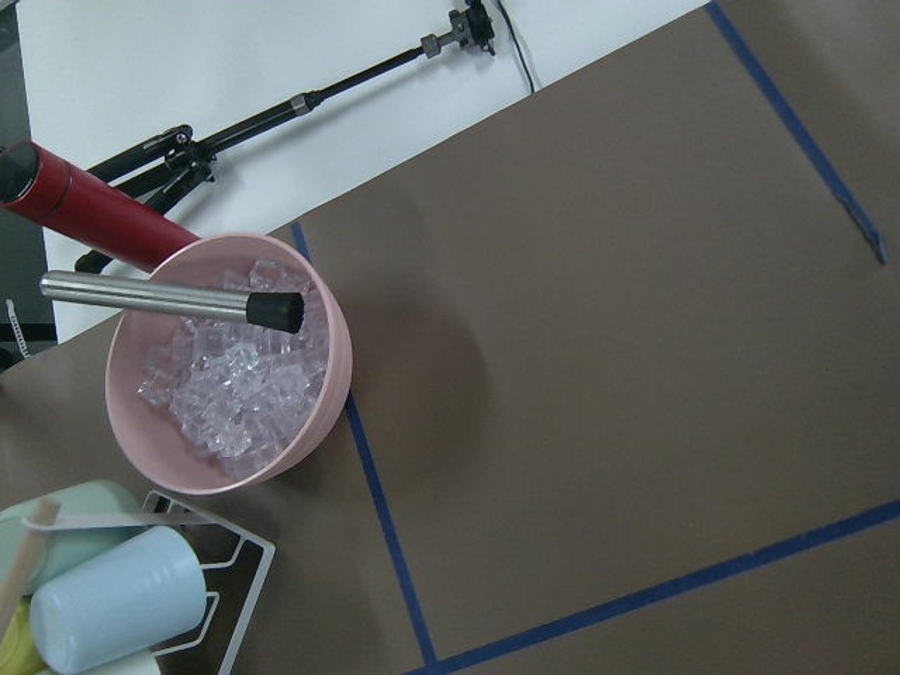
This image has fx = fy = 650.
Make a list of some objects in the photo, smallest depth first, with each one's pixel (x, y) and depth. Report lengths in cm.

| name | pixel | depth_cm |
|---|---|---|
| light blue cup | [148, 589] | 41.4 |
| metal muddler | [281, 311] | 46.5 |
| pink bucket | [149, 439] | 49.9 |
| red bottle | [37, 184] | 51.8 |
| white dish rack | [235, 561] | 52.9 |
| black tripod | [186, 163] | 74.3 |

